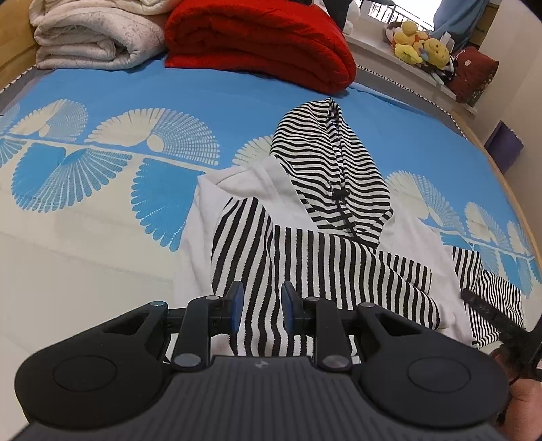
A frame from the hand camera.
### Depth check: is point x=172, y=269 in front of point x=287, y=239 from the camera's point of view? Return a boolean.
True

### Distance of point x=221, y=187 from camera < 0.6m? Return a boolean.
True

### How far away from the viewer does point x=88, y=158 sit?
0.361m

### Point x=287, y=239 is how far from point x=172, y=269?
0.157m

